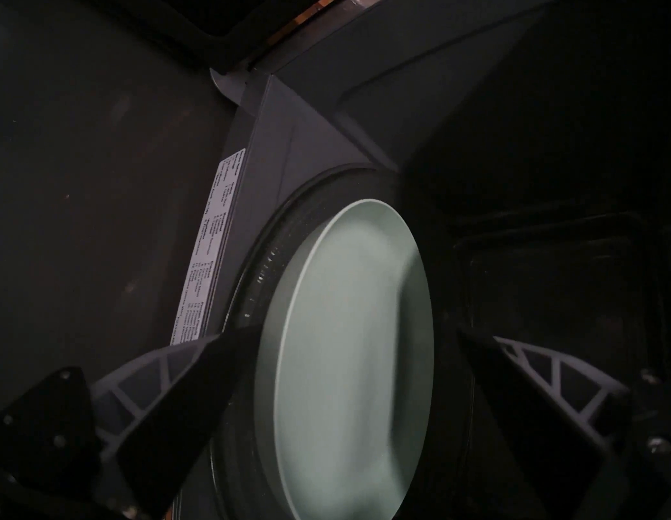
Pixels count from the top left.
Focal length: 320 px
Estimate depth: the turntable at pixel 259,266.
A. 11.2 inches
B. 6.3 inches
B
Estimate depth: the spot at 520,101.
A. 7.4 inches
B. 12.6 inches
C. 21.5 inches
A
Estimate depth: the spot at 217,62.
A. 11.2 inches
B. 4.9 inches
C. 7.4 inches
C
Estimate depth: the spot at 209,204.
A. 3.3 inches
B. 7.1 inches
B
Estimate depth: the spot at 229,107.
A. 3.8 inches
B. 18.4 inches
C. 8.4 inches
C
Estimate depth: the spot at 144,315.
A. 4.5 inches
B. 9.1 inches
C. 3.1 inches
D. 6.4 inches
D
